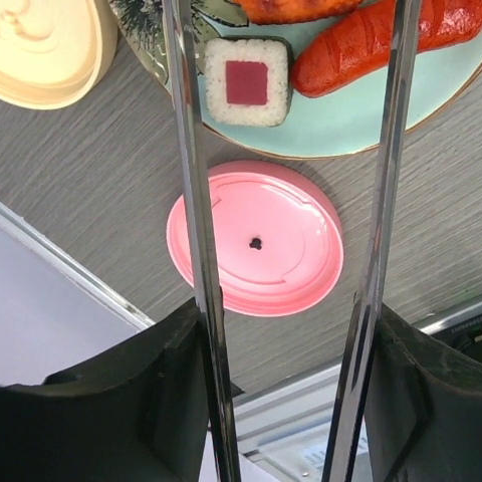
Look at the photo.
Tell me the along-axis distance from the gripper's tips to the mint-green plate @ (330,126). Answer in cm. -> 12.2
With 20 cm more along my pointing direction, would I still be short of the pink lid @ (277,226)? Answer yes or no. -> no
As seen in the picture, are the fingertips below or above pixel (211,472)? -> above
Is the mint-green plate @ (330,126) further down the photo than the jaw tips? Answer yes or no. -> no
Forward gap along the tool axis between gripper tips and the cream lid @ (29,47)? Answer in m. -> 0.160
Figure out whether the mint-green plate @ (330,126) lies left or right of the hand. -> right
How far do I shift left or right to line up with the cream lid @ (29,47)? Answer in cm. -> 14.8 to the left
